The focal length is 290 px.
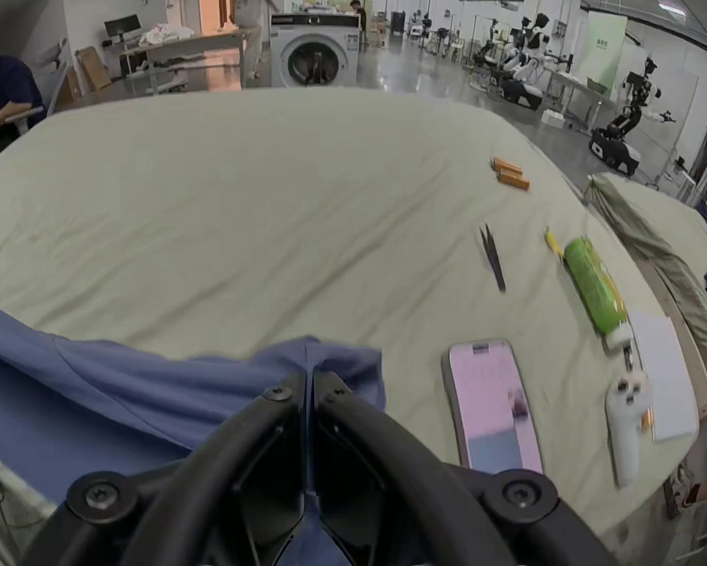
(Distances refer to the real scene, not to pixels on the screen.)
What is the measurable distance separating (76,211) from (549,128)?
15.019ft

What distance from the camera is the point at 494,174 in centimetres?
55.7

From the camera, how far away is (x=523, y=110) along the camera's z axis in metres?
3.410

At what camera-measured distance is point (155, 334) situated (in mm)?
262

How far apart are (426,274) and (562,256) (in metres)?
0.259

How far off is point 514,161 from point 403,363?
61.4 cm

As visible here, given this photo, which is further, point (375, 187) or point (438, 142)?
point (438, 142)

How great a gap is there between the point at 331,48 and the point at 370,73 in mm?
2638

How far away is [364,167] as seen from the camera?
50.3 cm

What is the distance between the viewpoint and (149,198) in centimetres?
39.5

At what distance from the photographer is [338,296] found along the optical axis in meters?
0.320

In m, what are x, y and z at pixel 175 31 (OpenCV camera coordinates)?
(-1.243, -1.789, 1.304)

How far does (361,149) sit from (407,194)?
0.168 meters

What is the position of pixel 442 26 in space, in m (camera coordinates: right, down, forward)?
(2.554, -6.413, 5.400)

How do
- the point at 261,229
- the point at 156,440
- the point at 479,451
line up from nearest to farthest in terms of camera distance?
the point at 156,440, the point at 479,451, the point at 261,229

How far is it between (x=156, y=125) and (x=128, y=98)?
3.727 metres

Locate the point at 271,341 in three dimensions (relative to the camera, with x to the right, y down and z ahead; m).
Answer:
(-0.079, 0.059, 0.279)

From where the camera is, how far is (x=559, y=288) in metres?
0.364

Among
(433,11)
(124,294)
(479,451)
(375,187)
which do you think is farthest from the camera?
(433,11)

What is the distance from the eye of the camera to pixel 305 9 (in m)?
1.374

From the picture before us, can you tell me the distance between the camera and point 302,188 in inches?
17.34

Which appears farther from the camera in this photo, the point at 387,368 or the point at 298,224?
the point at 298,224

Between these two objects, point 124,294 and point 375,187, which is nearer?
point 124,294
